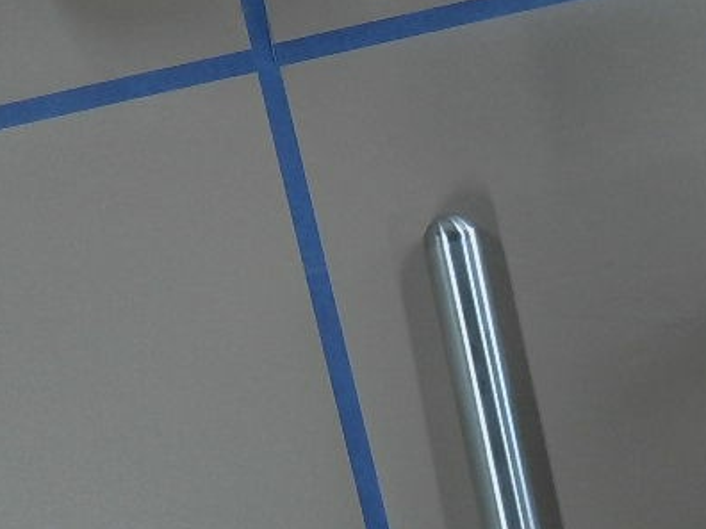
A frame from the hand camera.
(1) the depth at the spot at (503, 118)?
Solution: Estimated at 36.2 cm.
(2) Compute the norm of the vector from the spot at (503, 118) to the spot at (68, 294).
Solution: roughly 20.2 cm
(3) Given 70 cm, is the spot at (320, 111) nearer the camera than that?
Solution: Yes.
